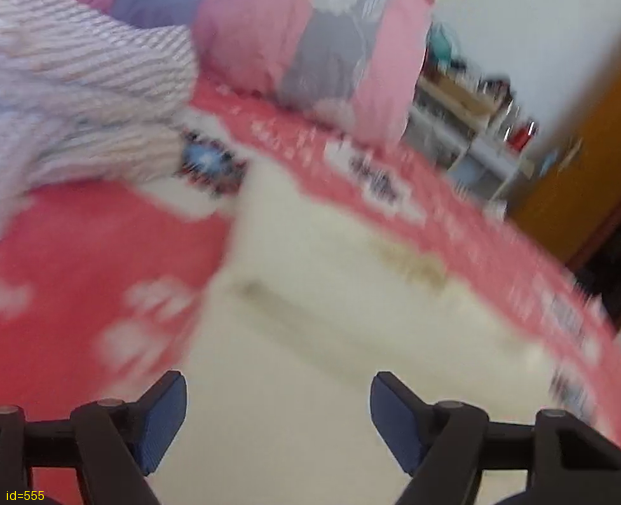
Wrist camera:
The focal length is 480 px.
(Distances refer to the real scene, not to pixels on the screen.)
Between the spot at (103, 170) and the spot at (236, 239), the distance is 11.7 cm.
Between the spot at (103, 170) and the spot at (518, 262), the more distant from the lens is the spot at (518, 262).
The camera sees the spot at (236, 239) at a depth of 36.7 cm.
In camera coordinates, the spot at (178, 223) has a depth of 37.2 cm.
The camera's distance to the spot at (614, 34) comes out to 215.4 cm.
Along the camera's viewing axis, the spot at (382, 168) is 92.1 cm out.
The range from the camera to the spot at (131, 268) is 29.5 cm.
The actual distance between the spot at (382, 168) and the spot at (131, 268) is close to 69.9 cm.
